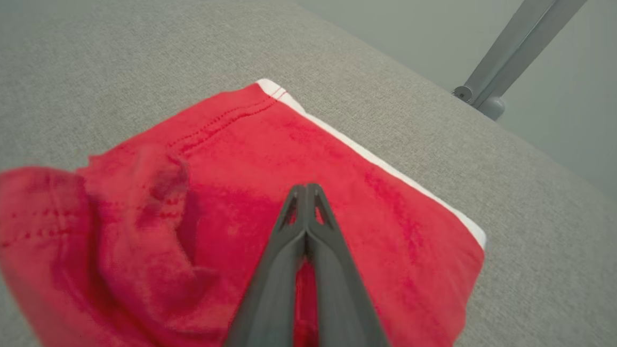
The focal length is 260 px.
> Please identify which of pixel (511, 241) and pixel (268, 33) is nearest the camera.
Pixel (511, 241).
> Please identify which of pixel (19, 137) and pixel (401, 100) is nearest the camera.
Pixel (19, 137).
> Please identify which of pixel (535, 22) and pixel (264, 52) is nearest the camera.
Pixel (264, 52).
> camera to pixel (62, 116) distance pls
About 17.6 centimetres.
